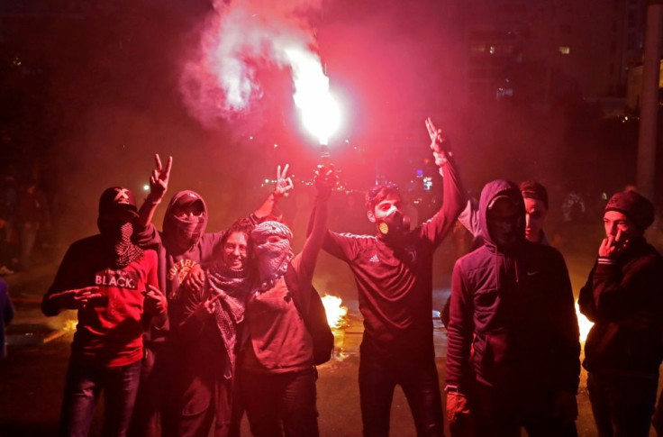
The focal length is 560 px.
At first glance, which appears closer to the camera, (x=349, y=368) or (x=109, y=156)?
(x=349, y=368)

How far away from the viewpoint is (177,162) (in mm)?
22469

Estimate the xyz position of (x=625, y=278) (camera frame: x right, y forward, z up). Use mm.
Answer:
(1976, 3736, -405)

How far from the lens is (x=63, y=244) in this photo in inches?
666

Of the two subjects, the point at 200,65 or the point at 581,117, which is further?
the point at 581,117

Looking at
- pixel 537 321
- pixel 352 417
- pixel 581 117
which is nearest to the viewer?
pixel 537 321

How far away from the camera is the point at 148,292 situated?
3955 mm

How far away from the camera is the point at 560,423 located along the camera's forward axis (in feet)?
11.3

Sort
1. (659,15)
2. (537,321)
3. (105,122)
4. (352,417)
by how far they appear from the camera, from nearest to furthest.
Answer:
1. (537,321)
2. (352,417)
3. (659,15)
4. (105,122)

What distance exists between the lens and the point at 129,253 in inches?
159

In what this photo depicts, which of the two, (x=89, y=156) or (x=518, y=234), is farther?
(x=89, y=156)

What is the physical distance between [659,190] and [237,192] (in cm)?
1893

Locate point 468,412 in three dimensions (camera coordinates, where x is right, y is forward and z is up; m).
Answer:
(0.91, 3.69, -1.29)

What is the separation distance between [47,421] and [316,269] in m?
10.1

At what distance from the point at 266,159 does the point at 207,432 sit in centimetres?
2535

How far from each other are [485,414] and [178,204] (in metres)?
2.69

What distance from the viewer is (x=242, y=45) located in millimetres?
12867

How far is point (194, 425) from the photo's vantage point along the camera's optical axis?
399 centimetres

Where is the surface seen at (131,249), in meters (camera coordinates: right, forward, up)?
(-1.46, 4.07, -0.22)

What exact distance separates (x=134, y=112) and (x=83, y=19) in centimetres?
334

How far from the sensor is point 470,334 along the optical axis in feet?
12.4

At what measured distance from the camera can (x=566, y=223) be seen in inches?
853

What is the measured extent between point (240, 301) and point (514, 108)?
125 feet
